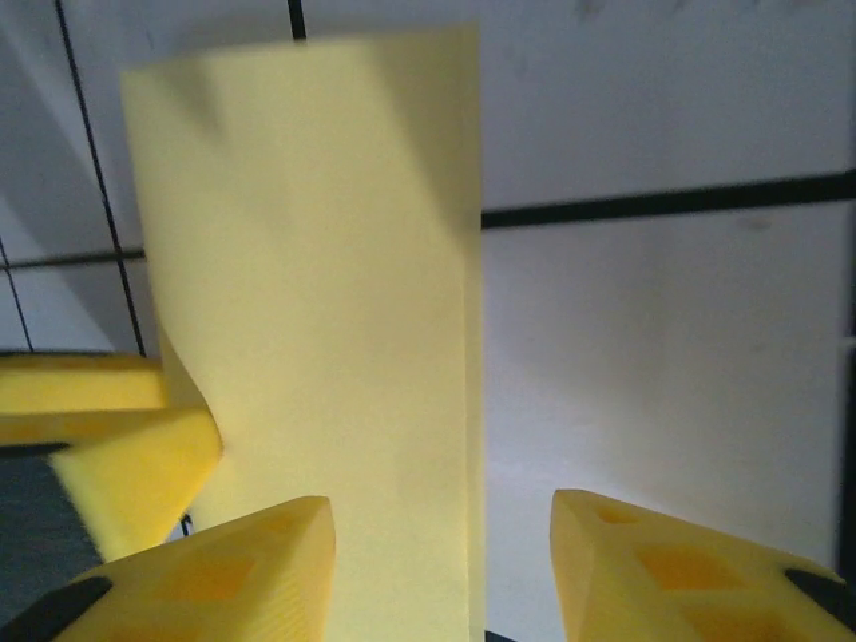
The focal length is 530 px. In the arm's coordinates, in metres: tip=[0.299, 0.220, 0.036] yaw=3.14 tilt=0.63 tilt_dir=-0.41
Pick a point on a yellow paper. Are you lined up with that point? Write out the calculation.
Yellow paper: at (308, 174)
Going straight down, the gripper lands at: (504, 462)
Offset right in the image: about -0.045 m
Offset up in the image: about 0.062 m
Image right, in the arm's axes = (cos(yaw), sin(yaw)) = (cos(3.14), sin(3.14)) = (-1.000, 0.002)
Image up, in the arm's axes = (-sin(yaw), cos(yaw)) = (-0.002, -1.000)
Move = offset right * image right + offset up * image up = -0.045 * (-1.000, 0.002) + 0.062 * (-0.002, -1.000) = (0.045, -0.062) m
Goal = tip + move = (0.299, 0.220) + (0.045, -0.062) = (0.344, 0.158) m
Length of the move = sqrt(0.045^2 + (-0.062)^2) = 0.077 m
Lined up (within 0.02 m)? 0.077 >= 0.02, so no
